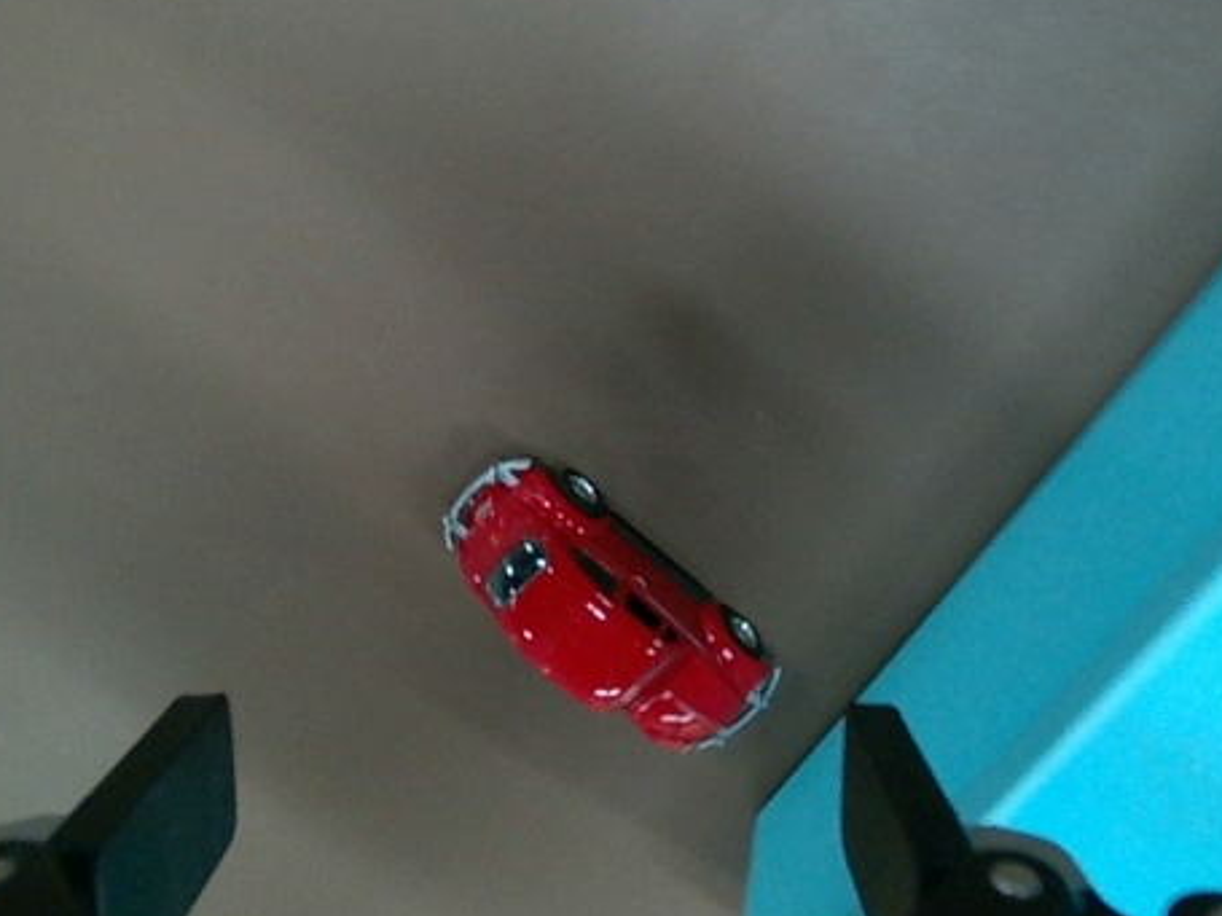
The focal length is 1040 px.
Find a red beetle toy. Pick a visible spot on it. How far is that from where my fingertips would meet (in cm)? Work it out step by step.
Where the fingertips would meet: at (547, 729), depth ≈ 16.4 cm
Red beetle toy: at (611, 603), depth ≈ 29.8 cm
Ahead = object depth - fingertip depth = 29.8 - 16.4 = 13.4 cm
Right of the fingertips ≈ 0.9 cm
Down from the fingertips ≈ 1.3 cm
Distance = sqrt(ahead^2 + right^2 + down^2) = sqrt(13.4^2 + 0.9^2 + 1.3^2) = 13.5 cm
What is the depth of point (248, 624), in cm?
35.2
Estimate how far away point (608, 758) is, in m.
0.355
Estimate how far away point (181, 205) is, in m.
0.310
